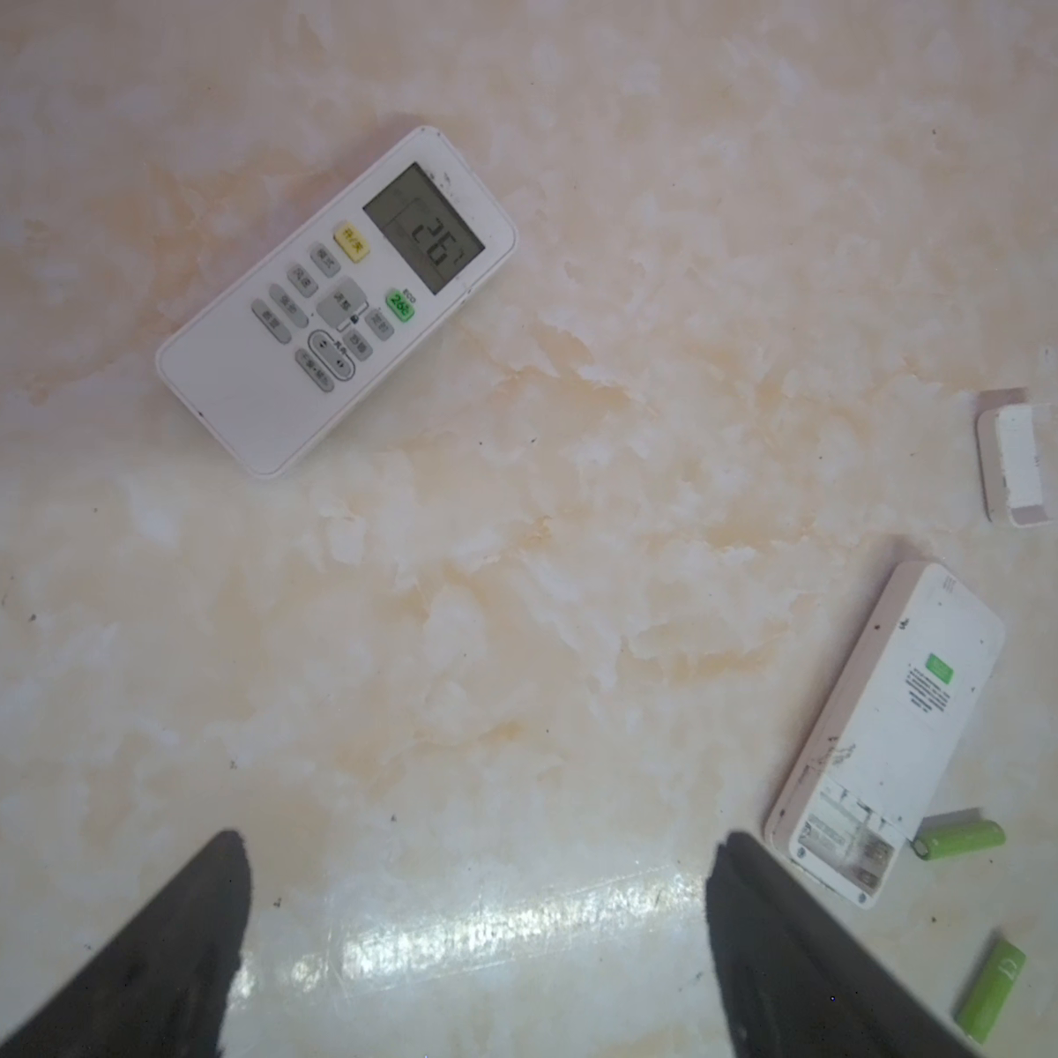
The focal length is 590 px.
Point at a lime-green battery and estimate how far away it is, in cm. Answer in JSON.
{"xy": [996, 979], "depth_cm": 27.1}
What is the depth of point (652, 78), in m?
0.258
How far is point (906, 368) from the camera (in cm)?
28.2
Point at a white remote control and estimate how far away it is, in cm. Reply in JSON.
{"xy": [332, 310], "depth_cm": 20.7}
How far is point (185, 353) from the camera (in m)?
0.196
